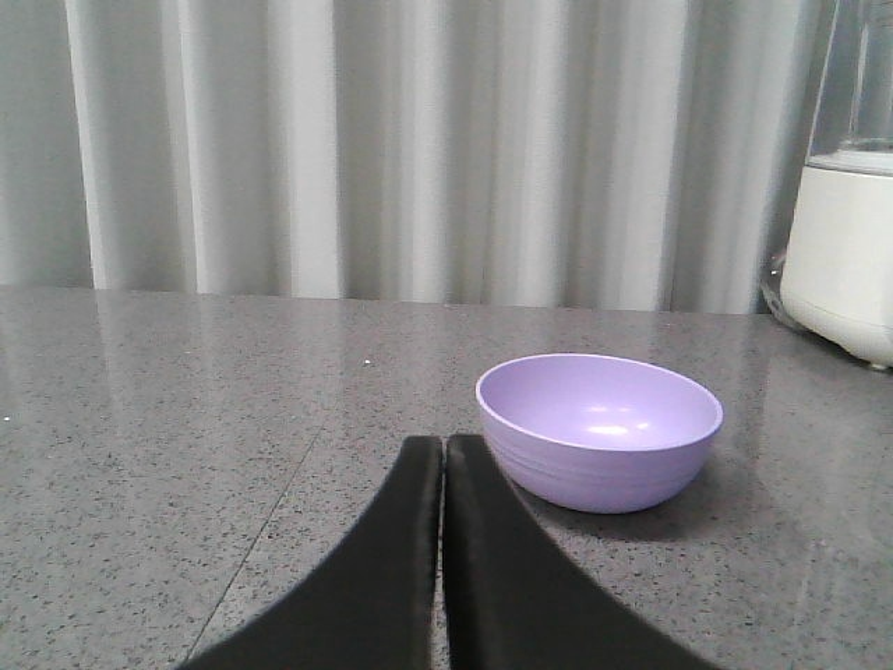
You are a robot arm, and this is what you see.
Q1. In 3D, how far are the fingertips from the bowl @ (600, 433)?
1. 33.4 cm 2. 19.3 cm 3. 11.1 cm 4. 6.4 cm
A1. 1

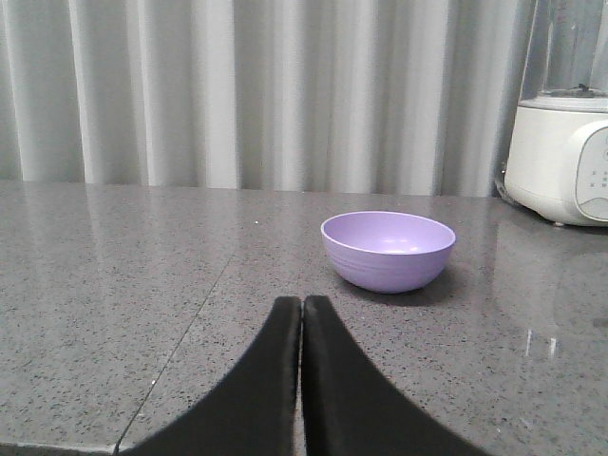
Q2. In 3D, how far are the fingertips from the bowl @ (412, 256)?
1. 31.5 cm 2. 17.6 cm
A2. 1

